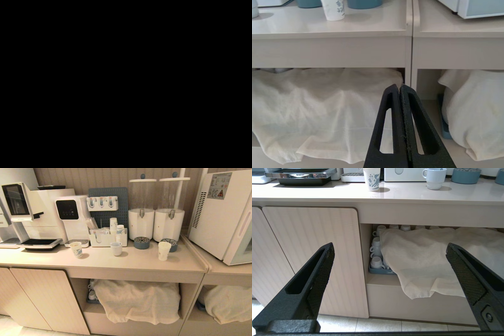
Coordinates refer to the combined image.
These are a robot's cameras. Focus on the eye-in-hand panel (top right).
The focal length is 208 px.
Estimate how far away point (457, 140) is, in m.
0.800
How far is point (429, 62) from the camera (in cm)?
54.1
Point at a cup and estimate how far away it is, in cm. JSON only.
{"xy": [332, 3], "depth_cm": 54.3}
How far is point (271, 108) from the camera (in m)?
0.855
